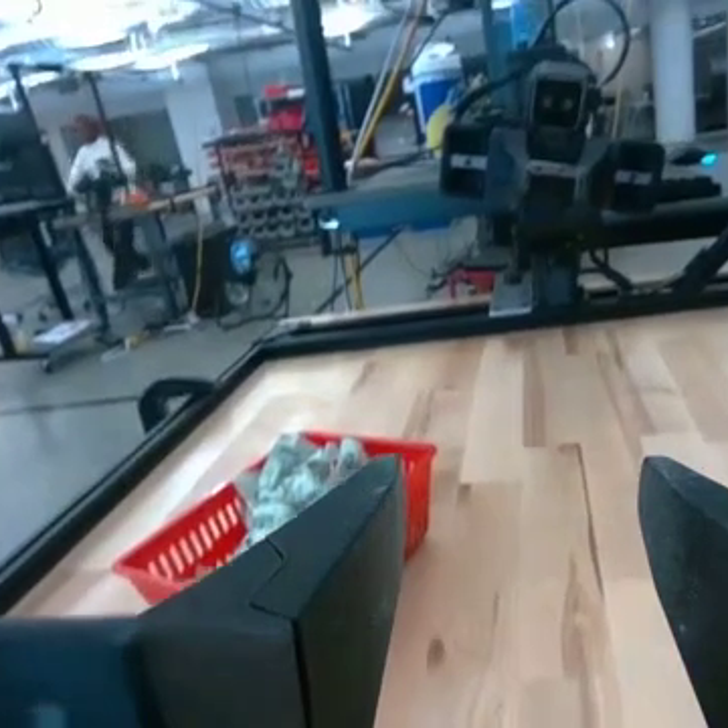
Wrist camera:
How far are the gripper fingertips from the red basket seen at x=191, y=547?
Close to 28.3 centimeters.
